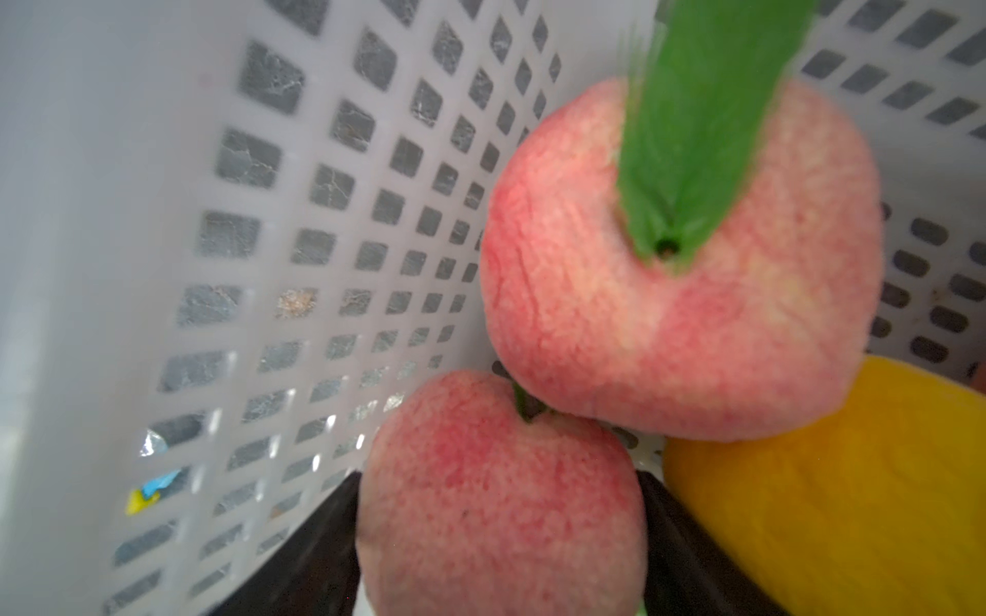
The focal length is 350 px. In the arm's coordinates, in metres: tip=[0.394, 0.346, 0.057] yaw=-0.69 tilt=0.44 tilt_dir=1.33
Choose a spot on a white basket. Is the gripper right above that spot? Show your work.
White basket: at (169, 146)
Going straight down, the gripper lands at: (497, 496)
Gap right in the picture ≈ -0.026 m
Gap up in the picture ≈ 0.069 m
Picture right, in the arm's axes = (cos(yaw), sin(yaw)) = (cos(-0.69), sin(-0.69)) = (0.771, -0.637)
Picture up, in the arm's axes = (-sin(yaw), cos(yaw)) = (0.637, 0.771)
Move = gap right * picture right + gap up * picture up = -0.026 * (0.771, -0.637) + 0.069 * (0.637, 0.771) = (0.024, 0.070) m
New position = tip + move = (0.394, 0.346) + (0.024, 0.070) = (0.418, 0.416) m
Distance to move = sqrt(0.024^2 + 0.070^2) = 0.074 m
Lined up (within 0.02 m)? 0.074 >= 0.02, so no
